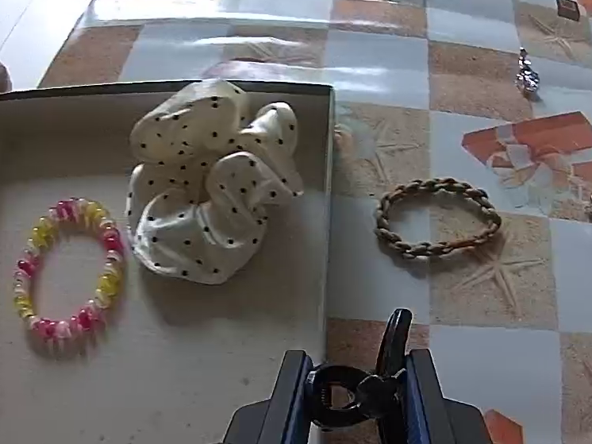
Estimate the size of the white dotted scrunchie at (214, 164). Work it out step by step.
Actual span ≈ 9.3 cm
Edge pixels: (210, 283), (220, 80)
Apparent span = sqrt((220 - 210)^2 + (283 - 80)^2) = 203 px
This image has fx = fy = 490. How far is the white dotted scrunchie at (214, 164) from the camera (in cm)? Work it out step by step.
Distance from the camera = focal length * actual span / apparent span = 490 * 9.3 / 203 = 22.4 cm
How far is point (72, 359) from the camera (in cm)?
19.9
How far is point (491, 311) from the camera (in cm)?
23.0
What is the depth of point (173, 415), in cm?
19.5
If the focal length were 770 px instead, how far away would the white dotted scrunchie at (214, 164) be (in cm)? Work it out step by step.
Distance from the camera = focal length * actual span / apparent span = 770 * 9.3 / 203 = 35.3 cm
